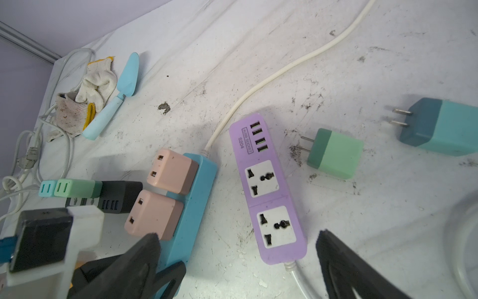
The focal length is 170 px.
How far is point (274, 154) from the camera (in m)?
0.20
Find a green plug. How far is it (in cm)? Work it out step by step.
Position in the image: (336, 155)
Edge pixels: (322, 171), (336, 132)
Size in pixels = sqrt((336 - 322)^2 + (171 - 132)^2) = 41 px
True size ≈ 4.3 cm
Distance = focal length * true size / size in pixels = 170 * 4.3 / 41 = 17.8 cm
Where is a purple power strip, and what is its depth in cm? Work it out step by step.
Position in the image: (269, 191)
Edge pixels: (245, 196), (286, 183)
Size in pixels = sqrt((286 - 245)^2 + (196 - 183)^2) = 43 px
True size ≈ 4.9 cm
Distance = focal length * true size / size in pixels = 170 * 4.9 / 43 = 19.4 cm
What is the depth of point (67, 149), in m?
0.40
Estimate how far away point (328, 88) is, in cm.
22.5
